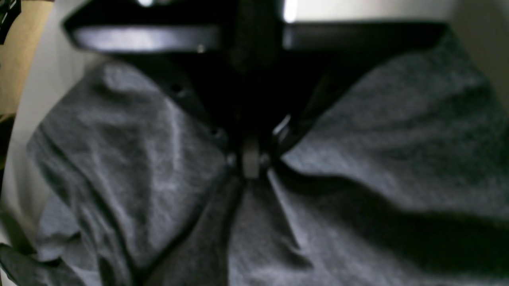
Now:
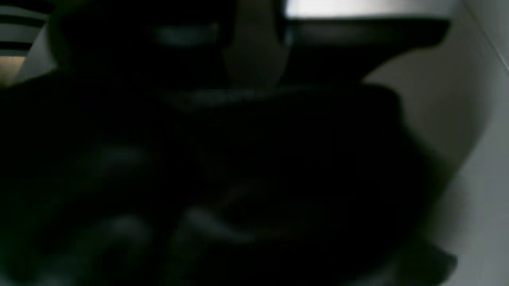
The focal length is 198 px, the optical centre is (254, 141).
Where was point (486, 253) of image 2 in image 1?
out of view
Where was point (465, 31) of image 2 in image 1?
out of view
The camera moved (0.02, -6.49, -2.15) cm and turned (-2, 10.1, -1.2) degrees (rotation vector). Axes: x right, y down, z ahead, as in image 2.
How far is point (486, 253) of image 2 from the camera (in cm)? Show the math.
Same point in image 1: out of view, so can't triangulate
Depth by eye ≈ 11.5 cm
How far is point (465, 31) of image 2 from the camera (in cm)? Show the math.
Same point in image 1: out of view, so can't triangulate
Depth by eye ≈ 10.1 cm
